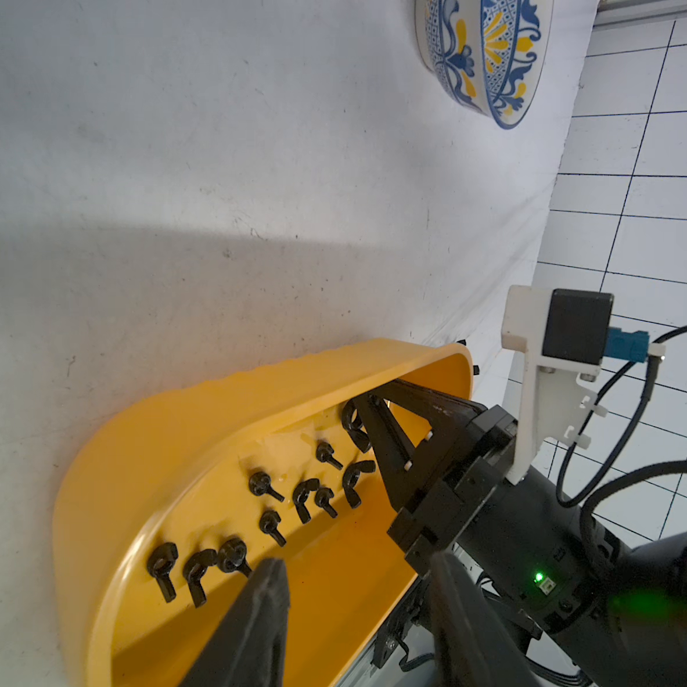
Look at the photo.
- Could you estimate how far the wing nut at <351, 422> is from the fingertips of the gripper in centimeters?
= 16.9
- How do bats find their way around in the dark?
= Many bats use echolocation, making calls and listening for the echoes.
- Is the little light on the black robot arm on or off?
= It is on and glowing green.
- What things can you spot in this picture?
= Yellow bin, black wing-shaped fasteners, patterned bowl, robot arm, cables, tiled wall
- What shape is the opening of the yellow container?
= Rectangle with rounded corners
